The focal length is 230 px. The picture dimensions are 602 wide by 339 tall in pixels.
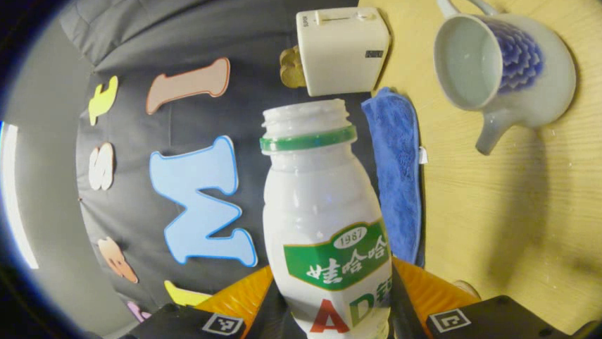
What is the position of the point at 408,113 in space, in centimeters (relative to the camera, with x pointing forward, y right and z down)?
(28.5, 15.1, -9.0)

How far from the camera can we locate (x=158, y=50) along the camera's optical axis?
53.8 cm

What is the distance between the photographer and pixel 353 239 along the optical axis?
8.0cm

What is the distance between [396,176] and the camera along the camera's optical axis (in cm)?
32.8

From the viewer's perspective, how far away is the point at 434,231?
258 mm

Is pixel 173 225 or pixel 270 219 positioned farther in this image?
pixel 173 225

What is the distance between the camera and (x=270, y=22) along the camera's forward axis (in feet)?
1.645

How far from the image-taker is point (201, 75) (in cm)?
53.8

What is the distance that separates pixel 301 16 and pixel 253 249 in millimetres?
550

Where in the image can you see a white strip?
(12, 194)

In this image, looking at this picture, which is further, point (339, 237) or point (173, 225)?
point (173, 225)

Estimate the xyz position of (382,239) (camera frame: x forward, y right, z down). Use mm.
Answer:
(89, 34, 35)

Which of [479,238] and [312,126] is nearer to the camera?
[312,126]

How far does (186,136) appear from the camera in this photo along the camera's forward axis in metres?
0.538

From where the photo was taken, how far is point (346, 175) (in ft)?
0.277

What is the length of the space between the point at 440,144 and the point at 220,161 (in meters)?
0.464

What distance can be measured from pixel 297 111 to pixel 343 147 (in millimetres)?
24

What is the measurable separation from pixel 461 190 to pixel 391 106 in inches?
7.14
